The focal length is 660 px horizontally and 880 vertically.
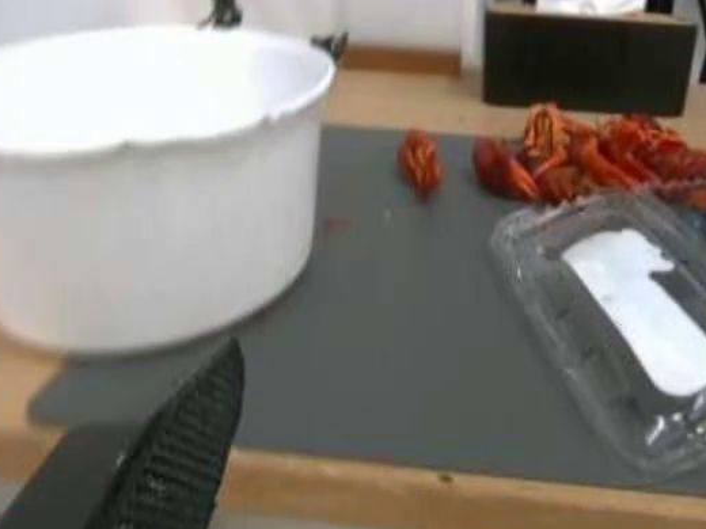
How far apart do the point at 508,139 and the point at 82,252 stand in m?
0.414

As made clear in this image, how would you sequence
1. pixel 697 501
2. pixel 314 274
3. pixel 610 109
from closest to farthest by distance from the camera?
pixel 697 501, pixel 314 274, pixel 610 109

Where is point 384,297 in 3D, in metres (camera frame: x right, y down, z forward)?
(0.021, 0.015, 0.407)

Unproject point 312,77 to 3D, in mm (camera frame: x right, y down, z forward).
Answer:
(-24, -92, 444)

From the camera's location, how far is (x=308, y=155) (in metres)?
0.388

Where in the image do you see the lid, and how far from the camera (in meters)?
(648, 326), 0.317 meters

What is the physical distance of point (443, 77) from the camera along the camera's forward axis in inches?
32.89

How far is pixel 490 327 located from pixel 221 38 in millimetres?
264

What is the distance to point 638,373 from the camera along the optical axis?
11.88 inches

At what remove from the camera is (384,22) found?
33.84 inches

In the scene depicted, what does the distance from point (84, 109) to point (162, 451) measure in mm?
430

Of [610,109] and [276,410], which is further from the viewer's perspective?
[610,109]

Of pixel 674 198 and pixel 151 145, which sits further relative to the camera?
pixel 674 198

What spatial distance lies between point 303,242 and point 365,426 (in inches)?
4.97

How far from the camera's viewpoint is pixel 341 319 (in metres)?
0.390

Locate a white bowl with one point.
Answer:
(114, 177)

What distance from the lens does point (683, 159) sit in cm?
50.4

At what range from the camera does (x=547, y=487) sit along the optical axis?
278 mm

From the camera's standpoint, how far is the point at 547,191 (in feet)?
1.642
